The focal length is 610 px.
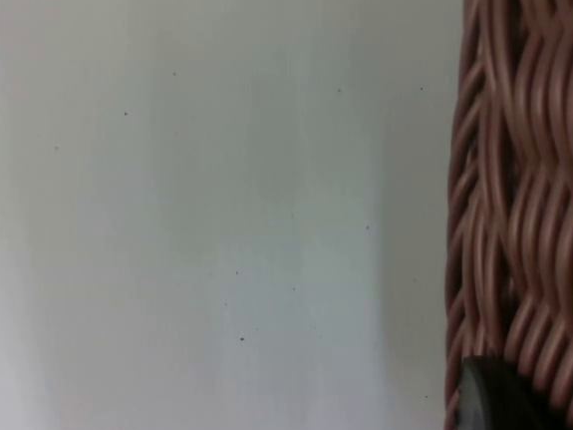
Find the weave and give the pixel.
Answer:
(533,180)

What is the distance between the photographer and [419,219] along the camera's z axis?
0.259 metres

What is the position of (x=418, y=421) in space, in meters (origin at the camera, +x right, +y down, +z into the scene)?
(0.058, 0.092, 0.271)

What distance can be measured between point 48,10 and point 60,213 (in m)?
0.062

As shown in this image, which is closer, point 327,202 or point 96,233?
point 96,233

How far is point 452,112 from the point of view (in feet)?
0.849

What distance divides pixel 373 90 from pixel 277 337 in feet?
0.341

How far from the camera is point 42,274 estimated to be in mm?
198

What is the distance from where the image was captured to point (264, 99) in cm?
22.3

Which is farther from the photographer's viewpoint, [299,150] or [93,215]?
[299,150]

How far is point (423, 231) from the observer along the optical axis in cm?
26.0

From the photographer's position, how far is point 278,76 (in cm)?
22.5

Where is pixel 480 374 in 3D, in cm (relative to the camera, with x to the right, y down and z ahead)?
(4.1, 3.4, 12.9)

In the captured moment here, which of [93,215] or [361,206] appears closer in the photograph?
[93,215]

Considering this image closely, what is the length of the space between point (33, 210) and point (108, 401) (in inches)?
2.78

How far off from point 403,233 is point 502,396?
0.452 feet

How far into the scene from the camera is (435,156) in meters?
0.259

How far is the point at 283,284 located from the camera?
235 millimetres
